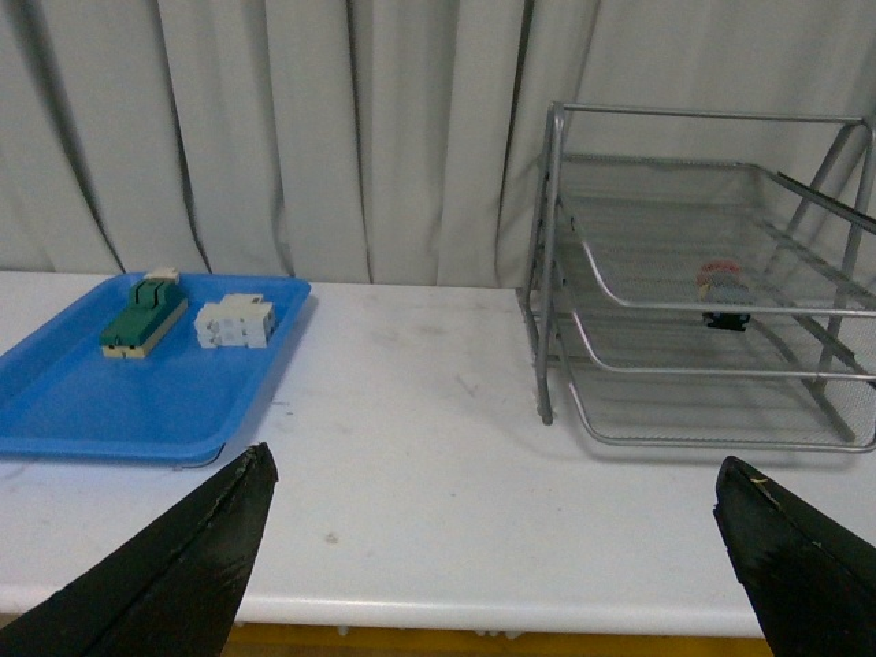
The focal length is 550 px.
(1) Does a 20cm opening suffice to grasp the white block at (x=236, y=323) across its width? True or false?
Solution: True
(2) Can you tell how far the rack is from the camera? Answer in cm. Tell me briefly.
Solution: Close to 52.9cm.
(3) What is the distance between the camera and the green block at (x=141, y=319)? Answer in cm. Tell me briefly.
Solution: Roughly 59.7cm.
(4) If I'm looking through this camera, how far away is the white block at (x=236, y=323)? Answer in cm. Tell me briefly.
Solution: Maybe 59.5cm.
